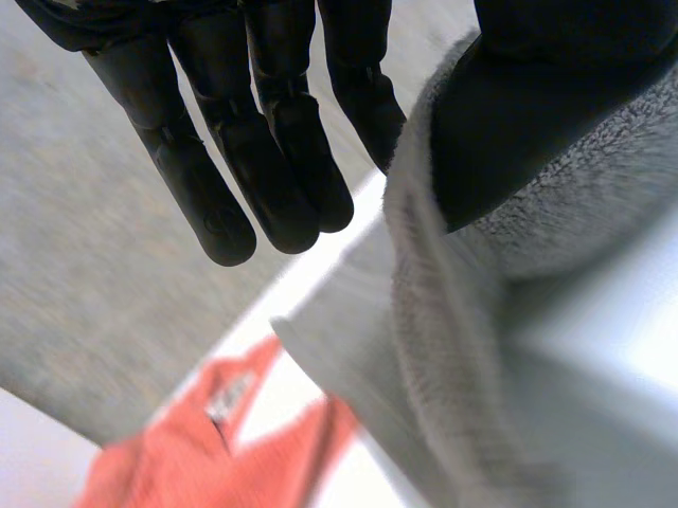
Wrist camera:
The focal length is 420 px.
In this image, the depth of point (620, 401) is roughly 140mm.
Looking at point (49, 254) and point (227, 443), the camera sits closer to point (227, 443).
Point (136, 141) is at a depth of 543mm.
Going straight from point (136, 141) to point (64, 66) covers 116mm.
